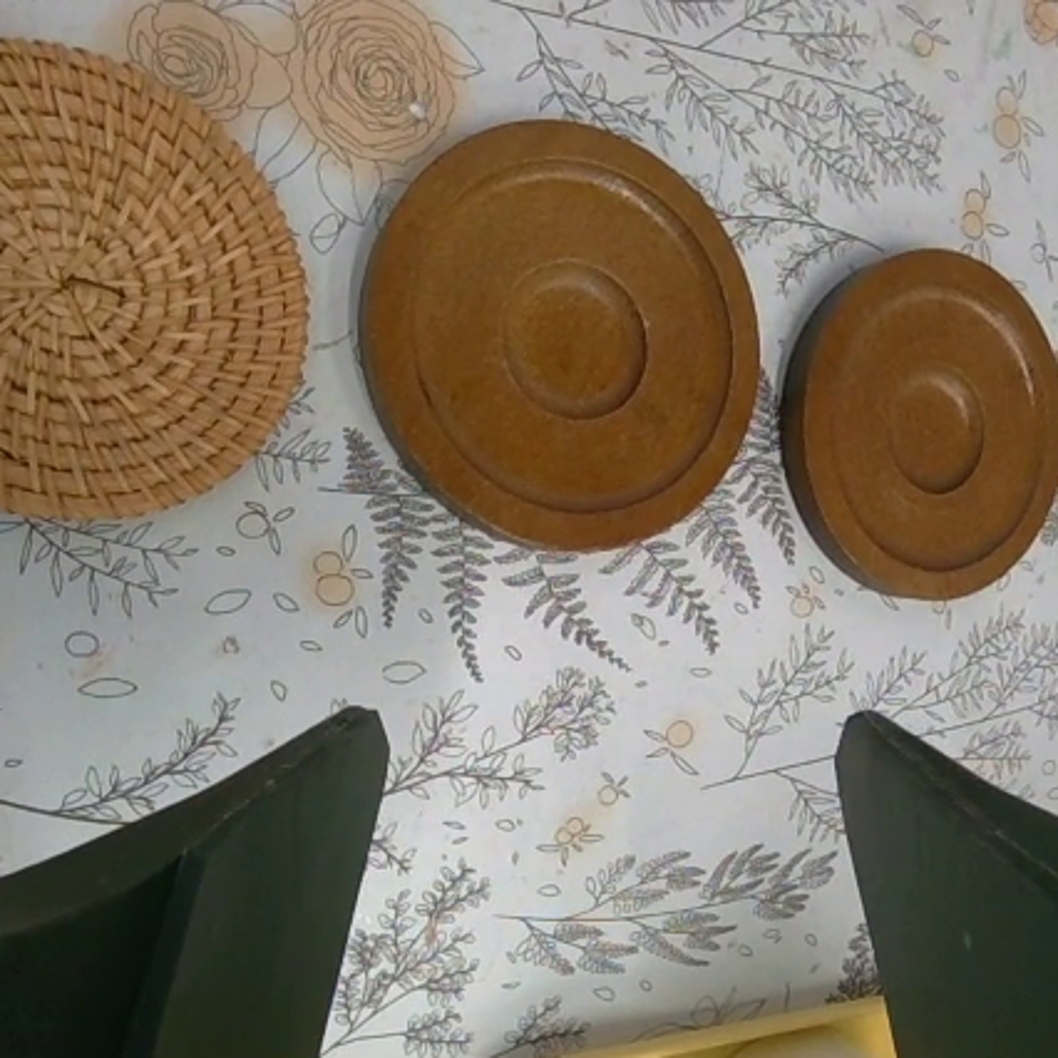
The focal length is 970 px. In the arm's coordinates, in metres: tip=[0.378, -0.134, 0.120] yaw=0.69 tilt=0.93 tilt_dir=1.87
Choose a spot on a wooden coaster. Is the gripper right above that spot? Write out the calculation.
Wooden coaster: at (562, 324)
Where the gripper would land: (418, 667)
Offset right in the picture ≈ 0.036 m
Offset up in the picture ≈ 0.089 m
Picture right, in the arm's axes = (cos(yaw), sin(yaw)) = (cos(0.69), sin(0.69)) = (0.771, 0.637)
Picture up, in the arm's axes = (-sin(yaw), cos(yaw)) = (-0.637, 0.771)
Move = offset right × picture right + offset up × picture up = 0.036 × (0.771, 0.637) + 0.089 × (-0.637, 0.771) = (-0.029, 0.092) m
Target = tip + move = (0.378, -0.134) + (-0.029, 0.092) = (0.349, -0.042) m
Length of the move = √((-0.029)² + 0.092²) = 0.096 m
Lined up (within 0.02 m)? 0.096 ≥ 0.02, so no
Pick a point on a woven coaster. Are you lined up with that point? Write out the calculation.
Woven coaster: at (70, 284)
Where the gripper would land: (418, 667)
Offset right in the picture ≈ -0.076 m
Offset up in the picture ≈ 0.084 m
Picture right, in the arm's axes = (cos(yaw), sin(yaw)) = (cos(0.69), sin(0.69)) = (0.771, 0.637)
Picture up, in the arm's axes = (-sin(yaw), cos(yaw)) = (-0.637, 0.771)
Move = offset right × picture right + offset up × picture up = -0.076 × (0.771, 0.637) + 0.084 × (-0.637, 0.771) = (-0.112, 0.016) m
Target = tip + move = (0.378, -0.134) + (-0.112, 0.016) = (0.266, -0.118) m
Length of the move = √((-0.112)² + 0.016²) = 0.113 m
Lined up (within 0.02 m)? 0.113 ≥ 0.02, so no
